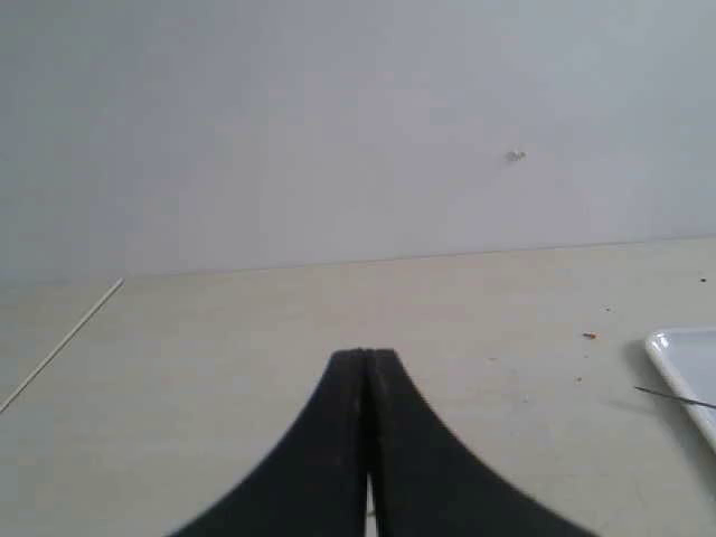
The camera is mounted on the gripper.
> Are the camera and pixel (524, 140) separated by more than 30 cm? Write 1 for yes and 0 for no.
1
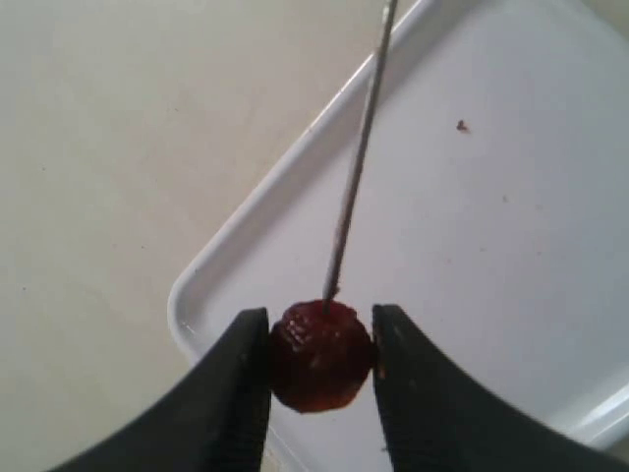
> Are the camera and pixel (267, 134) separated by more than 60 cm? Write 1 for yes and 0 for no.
0
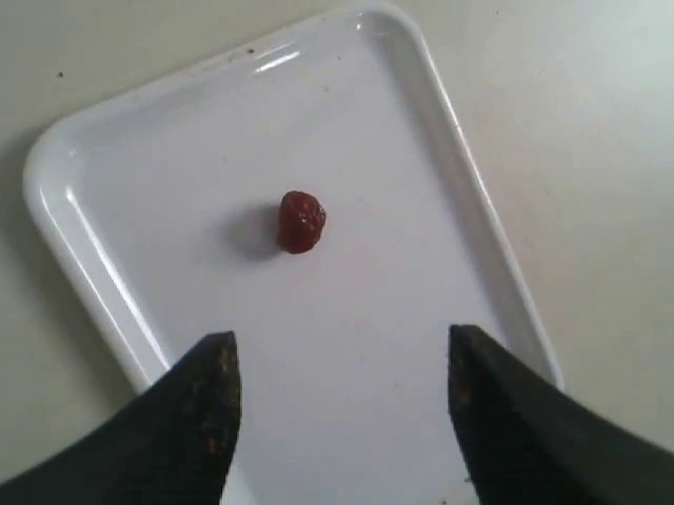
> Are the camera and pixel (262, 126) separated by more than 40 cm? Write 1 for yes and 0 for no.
0
